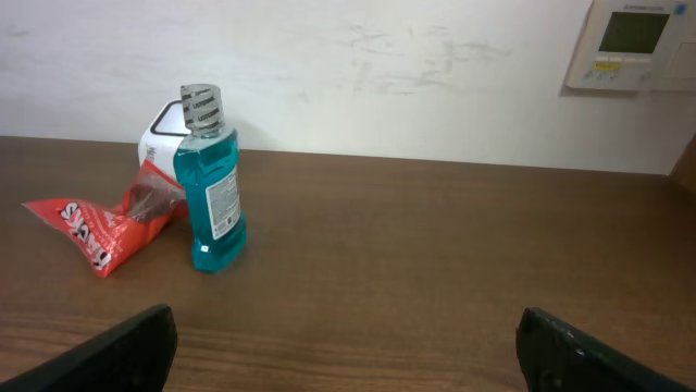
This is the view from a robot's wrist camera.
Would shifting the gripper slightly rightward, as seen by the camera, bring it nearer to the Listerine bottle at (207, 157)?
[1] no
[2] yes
1
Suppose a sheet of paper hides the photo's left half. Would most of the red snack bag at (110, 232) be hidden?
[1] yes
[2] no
1
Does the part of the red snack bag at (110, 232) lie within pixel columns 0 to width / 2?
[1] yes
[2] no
1
